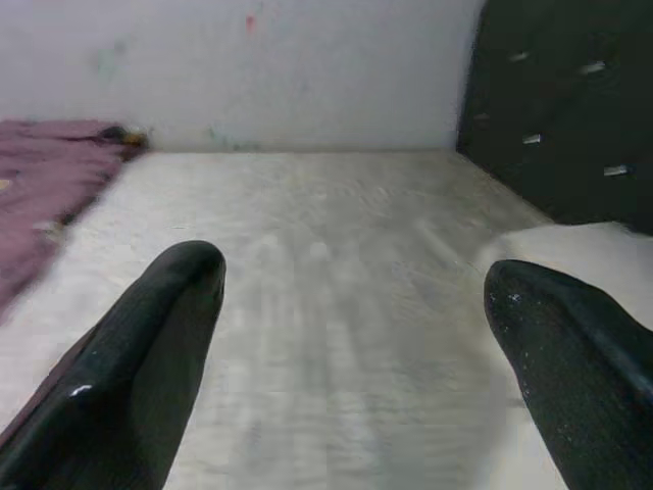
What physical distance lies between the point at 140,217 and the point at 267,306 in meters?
0.440

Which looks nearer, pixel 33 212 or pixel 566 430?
pixel 566 430

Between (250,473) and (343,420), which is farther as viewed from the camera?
(343,420)

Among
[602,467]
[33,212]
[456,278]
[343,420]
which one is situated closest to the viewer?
[602,467]

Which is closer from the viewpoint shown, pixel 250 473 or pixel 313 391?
pixel 250 473

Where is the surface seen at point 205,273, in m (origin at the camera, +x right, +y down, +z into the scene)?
(-0.026, 0.006, 0.087)

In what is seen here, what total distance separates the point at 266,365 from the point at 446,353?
0.848 feet

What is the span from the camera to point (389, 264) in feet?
2.653

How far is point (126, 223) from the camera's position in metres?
0.909

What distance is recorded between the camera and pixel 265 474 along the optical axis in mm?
436

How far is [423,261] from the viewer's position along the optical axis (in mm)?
827

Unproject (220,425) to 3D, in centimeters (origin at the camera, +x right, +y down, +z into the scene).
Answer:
(-12.7, 21.1, 48.5)

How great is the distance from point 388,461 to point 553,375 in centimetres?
43.7

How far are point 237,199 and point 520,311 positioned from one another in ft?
3.274

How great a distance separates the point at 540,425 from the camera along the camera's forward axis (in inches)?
3.12

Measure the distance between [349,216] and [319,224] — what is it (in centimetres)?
8.1

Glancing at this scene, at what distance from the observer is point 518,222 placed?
39.27 inches

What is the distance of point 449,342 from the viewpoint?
0.628m

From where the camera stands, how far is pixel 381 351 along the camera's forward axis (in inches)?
23.73

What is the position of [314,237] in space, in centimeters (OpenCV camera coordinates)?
(-3.2, -1.5, 89.2)

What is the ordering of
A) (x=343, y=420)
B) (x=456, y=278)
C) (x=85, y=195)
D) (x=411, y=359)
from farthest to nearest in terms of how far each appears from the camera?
1. (x=85, y=195)
2. (x=456, y=278)
3. (x=411, y=359)
4. (x=343, y=420)

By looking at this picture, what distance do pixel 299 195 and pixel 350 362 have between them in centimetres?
59.1

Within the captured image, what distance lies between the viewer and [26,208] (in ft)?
2.881
